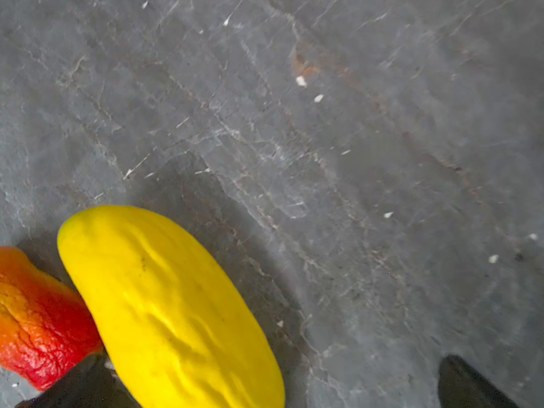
Is the spot at pixel (435, 39) in front of the red-orange fruit, as seen from the camera?
=> Nope.
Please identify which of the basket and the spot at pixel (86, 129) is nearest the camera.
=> No basket in this image.
Looking at this photo, what's the depth of the spot at pixel (197, 14), in centimeters?
=> Around 19.8 cm.
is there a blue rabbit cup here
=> Nope.
